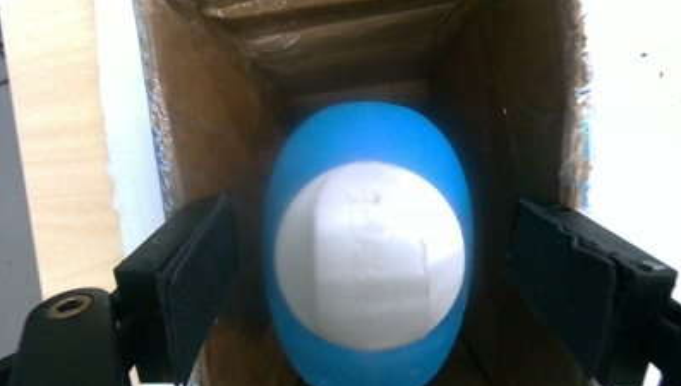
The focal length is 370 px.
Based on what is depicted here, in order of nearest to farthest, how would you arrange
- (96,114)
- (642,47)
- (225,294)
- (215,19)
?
(225,294) → (215,19) → (642,47) → (96,114)

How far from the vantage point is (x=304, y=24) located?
14.2 cm

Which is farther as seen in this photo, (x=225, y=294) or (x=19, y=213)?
(x=19, y=213)

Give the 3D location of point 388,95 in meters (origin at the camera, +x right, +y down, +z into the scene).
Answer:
(0.031, -0.064, 0.243)

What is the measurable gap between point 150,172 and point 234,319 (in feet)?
0.678

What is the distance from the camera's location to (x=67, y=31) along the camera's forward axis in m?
0.280

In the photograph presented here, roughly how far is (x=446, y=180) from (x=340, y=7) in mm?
83

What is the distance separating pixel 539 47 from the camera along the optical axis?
0.096 meters

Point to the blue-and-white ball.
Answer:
[369, 247]

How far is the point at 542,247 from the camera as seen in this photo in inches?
3.06

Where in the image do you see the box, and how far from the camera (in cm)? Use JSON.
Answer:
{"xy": [520, 93], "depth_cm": 10.9}

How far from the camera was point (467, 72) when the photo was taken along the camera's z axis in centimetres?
15.4

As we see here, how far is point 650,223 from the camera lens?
248 mm

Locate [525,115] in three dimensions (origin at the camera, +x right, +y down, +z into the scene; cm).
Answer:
(5.3, -2.2, 10.6)

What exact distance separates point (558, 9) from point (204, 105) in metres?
0.098

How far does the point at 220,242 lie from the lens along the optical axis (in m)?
0.083

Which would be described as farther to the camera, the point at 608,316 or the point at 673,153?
the point at 673,153

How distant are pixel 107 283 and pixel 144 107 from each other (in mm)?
140

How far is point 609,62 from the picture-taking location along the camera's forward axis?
9.63 inches
